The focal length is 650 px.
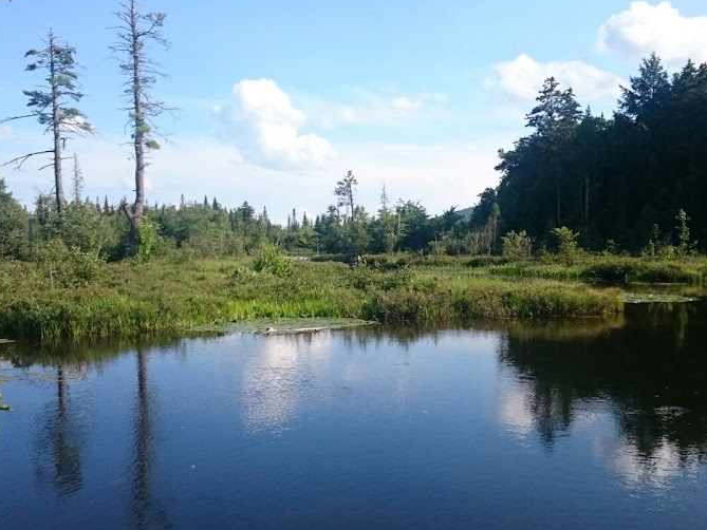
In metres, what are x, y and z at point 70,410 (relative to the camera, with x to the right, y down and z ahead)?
(-4.54, 2.34, 10.60)

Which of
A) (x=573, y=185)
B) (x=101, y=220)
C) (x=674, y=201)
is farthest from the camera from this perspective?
(x=573, y=185)

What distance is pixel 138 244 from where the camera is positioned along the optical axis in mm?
30020

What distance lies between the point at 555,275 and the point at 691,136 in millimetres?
29630

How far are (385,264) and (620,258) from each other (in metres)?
15.9

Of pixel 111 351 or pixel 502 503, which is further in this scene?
pixel 111 351

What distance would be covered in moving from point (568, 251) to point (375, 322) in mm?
23874

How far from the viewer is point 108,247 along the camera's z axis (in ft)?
105

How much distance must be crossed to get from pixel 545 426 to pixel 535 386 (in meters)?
2.26

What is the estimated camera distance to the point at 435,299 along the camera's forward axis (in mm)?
20692

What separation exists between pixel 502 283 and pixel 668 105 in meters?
45.3

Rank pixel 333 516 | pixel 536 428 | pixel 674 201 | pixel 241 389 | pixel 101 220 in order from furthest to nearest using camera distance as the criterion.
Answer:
pixel 674 201 > pixel 101 220 > pixel 241 389 > pixel 536 428 > pixel 333 516

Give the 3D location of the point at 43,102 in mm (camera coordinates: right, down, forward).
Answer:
(-13811, -7241, 29645)

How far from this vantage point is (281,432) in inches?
370

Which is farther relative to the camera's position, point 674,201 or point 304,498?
point 674,201

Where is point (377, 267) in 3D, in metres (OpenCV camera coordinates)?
(1.17, 0.13, 30.95)

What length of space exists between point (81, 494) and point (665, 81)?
68.1 meters

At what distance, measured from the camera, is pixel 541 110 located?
225 ft

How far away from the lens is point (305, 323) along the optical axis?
18856 millimetres

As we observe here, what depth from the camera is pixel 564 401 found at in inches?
427

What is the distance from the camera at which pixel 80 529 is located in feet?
21.7

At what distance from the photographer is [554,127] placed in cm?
6729

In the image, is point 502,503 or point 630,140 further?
point 630,140
